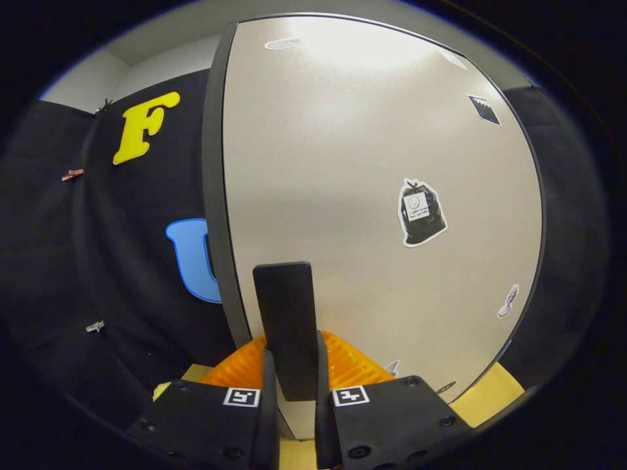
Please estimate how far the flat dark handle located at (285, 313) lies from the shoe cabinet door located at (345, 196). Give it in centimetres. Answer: 8.1
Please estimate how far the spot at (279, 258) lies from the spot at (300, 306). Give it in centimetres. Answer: 3.4
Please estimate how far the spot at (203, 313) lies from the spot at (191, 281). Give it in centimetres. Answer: 13.8
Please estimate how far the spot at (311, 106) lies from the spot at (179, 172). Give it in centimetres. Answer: 61.3
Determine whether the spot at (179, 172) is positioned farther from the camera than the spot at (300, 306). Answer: yes
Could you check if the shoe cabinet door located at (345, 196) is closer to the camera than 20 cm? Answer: yes
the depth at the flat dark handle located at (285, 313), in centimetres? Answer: 10.2
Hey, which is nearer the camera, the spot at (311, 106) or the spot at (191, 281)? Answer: spot at (311, 106)
